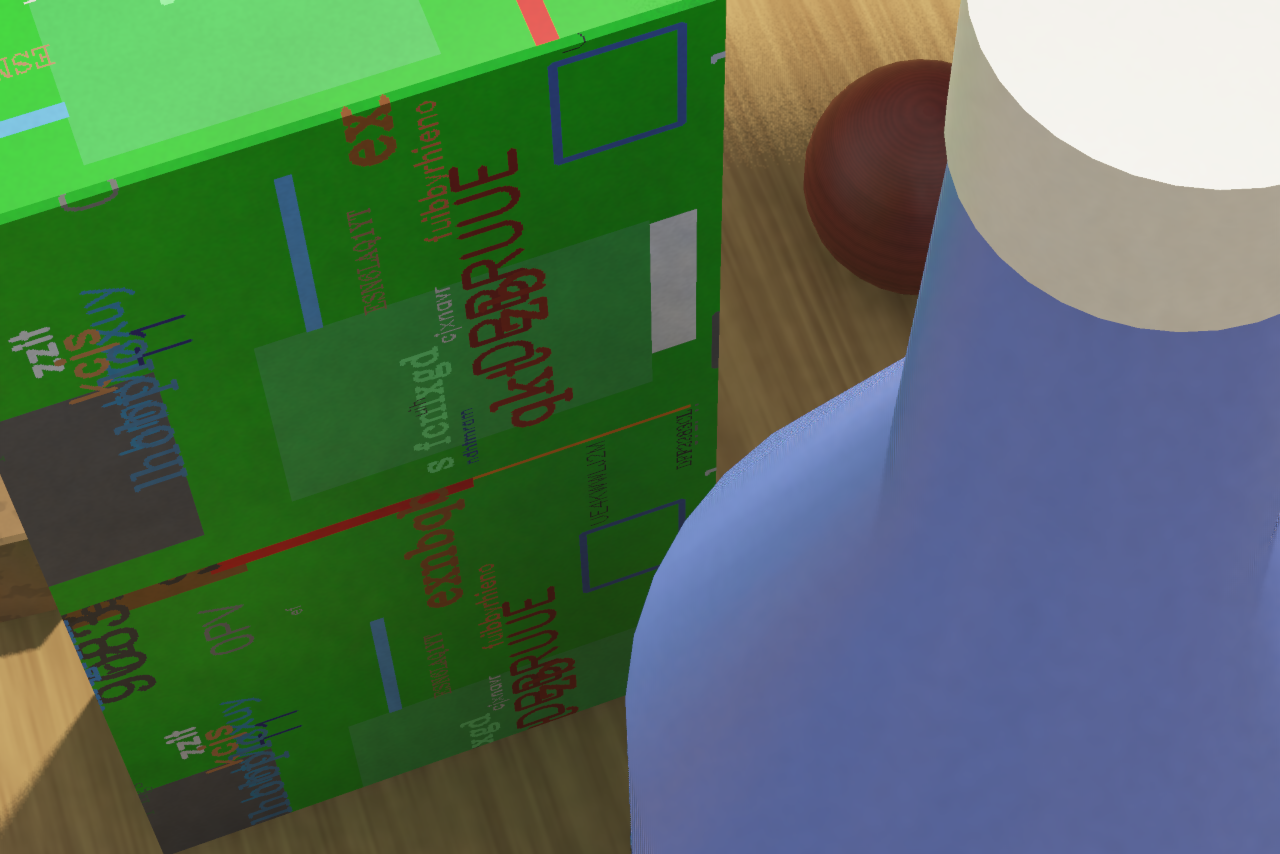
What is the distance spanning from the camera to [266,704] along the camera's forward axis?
17.54 inches

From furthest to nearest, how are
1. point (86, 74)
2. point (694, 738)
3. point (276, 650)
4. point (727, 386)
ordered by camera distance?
point (727, 386) → point (276, 650) → point (86, 74) → point (694, 738)

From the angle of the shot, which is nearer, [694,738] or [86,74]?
[694,738]

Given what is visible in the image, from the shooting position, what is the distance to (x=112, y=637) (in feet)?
1.34

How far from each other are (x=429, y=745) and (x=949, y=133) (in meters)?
0.29

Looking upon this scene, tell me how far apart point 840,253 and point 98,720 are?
0.474 feet

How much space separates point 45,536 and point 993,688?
17.2 centimetres

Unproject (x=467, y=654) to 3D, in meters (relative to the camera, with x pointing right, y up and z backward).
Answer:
(-0.026, -0.034, -0.456)

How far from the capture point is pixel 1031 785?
0.25 metres

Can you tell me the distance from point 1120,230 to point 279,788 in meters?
0.31

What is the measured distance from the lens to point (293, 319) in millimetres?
358

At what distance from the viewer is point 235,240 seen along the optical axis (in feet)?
1.11

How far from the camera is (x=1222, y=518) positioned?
22.3 centimetres

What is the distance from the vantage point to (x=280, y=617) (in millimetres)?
423

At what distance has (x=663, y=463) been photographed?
0.43m

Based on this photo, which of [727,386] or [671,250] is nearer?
[671,250]

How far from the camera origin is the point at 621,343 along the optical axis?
1.286ft

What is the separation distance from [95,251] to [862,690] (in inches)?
4.68

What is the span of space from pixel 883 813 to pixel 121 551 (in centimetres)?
16.1

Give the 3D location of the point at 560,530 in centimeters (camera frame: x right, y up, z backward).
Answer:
(-1.1, -1.5, -43.2)

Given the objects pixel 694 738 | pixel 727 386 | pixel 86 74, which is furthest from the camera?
pixel 727 386

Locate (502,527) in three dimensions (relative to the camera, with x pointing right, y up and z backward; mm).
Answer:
(-19, -14, -424)
